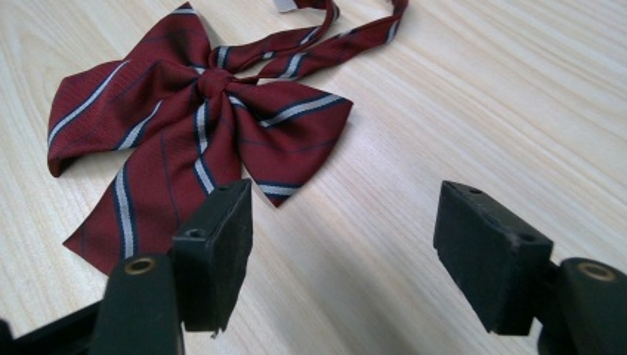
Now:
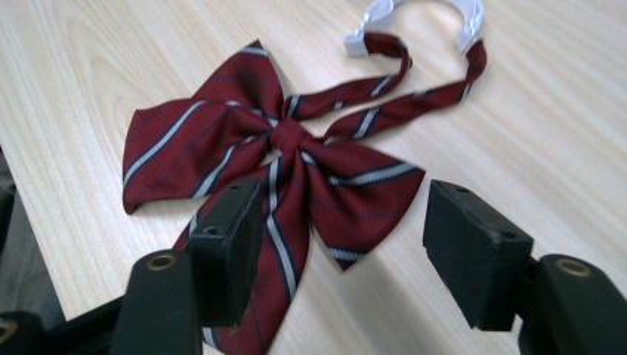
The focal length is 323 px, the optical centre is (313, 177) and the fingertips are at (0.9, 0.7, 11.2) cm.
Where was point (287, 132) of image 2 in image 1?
[214, 78]
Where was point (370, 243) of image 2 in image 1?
[302, 177]
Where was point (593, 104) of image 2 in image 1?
[514, 34]
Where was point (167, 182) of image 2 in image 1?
[92, 136]
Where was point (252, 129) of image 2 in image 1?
[179, 79]
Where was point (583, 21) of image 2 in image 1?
out of view
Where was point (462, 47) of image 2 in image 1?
out of view
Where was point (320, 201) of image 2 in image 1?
[248, 139]
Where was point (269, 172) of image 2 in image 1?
[197, 117]
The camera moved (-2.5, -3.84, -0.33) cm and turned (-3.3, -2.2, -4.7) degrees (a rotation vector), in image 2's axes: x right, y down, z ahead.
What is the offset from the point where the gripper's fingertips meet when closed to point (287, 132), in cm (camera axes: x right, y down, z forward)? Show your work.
In image 1: (214, 78)
Lens distortion: small
Without the rotation = (214, 78) rotated by (3.3, 2.2, 4.7) degrees = (235, 51)
Parallax in y = 51 - 132 = -81 px
Pixels from centre = 51 - 177 = -126 px
Depth = (focal length * move down - pixels from centre * move ahead) / parallax = (323 * (-3.84) - (-126) * (-0.33)) / (-81) = (-1240.32 - 41.58) / (-81) = -1281.9 / (-81) = 15.8 cm
Right of the camera = (x - centre x) * depth / focal length = (287 - 313) * 15.8 / 323 = -1.3 cm
Down from the camera = (y - centre y) * depth / focal length = (132 - 177) * 15.8 / 323 = -2.2 cm
Offset = (right, down, depth) - fingertips = (-1.3, -2.2, 15.8) - (0.9, 0.7, 11.2) = (-2.2, -2.9, 4.6) cm
Between the fingers? no
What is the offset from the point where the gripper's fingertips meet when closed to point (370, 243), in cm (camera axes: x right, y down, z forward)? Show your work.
In image 1: (302, 177)
Lens distortion: small
Without the rotation = (302, 177) rotated by (3.3, 2.2, 4.7) degrees = (315, 158)
Parallax in y = 158 - 243 = -85 px
Pixels from centre = 158 - 177 = -19 px
Depth = (focal length * move down - pixels from centre * move ahead) / parallax = (323 * (-3.84) - (-19) * (-0.33)) / (-85) = (-1240.32 - 6.27) / (-85) = -1246.59 / (-85) = 14.7 cm
Right of the camera = (x - centre x) * depth / focal length = (370 - 313) * 14.7 / 323 = 2.6 cm
Down from the camera = (y - centre y) * depth / focal length = (243 - 177) * 14.7 / 323 = 3.0 cm
Offset = (right, down, depth) - fingertips = (2.6, 3.0, 14.7) - (0.9, 0.7, 11.2) = (1.7, 2.3, 3.5) cm
Between the fingers? no
